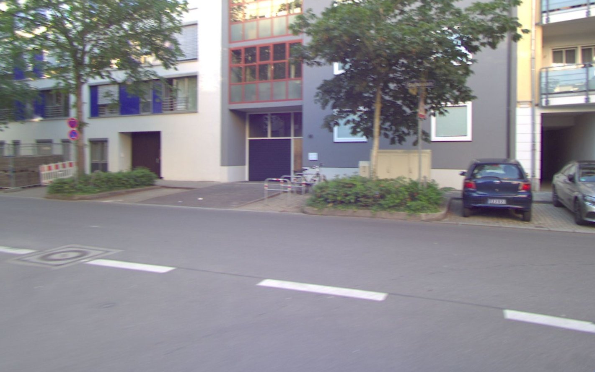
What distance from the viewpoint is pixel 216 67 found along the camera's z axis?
20.6 metres

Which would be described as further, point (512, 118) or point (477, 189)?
point (512, 118)

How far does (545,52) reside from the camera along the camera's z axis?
54.3ft

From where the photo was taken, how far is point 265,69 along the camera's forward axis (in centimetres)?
2415

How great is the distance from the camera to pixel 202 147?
835 inches

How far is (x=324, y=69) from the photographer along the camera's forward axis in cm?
1841

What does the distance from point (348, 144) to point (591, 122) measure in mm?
9449

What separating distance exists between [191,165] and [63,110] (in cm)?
1043

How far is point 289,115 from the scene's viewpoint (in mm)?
24578

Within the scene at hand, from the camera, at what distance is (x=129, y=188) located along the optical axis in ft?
57.9

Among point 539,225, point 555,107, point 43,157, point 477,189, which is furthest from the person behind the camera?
point 43,157

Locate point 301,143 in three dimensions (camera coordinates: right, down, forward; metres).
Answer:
(0.17, -2.12, 21.25)

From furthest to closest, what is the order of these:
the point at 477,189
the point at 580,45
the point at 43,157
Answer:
the point at 43,157 > the point at 580,45 > the point at 477,189

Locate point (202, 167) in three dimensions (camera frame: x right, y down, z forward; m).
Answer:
(-4.92, -0.90, 21.28)

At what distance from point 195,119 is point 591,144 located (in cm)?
1754

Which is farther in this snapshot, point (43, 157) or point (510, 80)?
point (43, 157)

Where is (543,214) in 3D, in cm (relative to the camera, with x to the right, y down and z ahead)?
(650, 70, 1135)

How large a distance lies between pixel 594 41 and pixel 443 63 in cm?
987

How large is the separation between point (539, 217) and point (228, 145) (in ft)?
45.6

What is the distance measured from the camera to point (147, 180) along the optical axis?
19.2m

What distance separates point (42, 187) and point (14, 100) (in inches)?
241

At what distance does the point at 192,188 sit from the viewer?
17.7 metres

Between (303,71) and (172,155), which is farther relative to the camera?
(172,155)
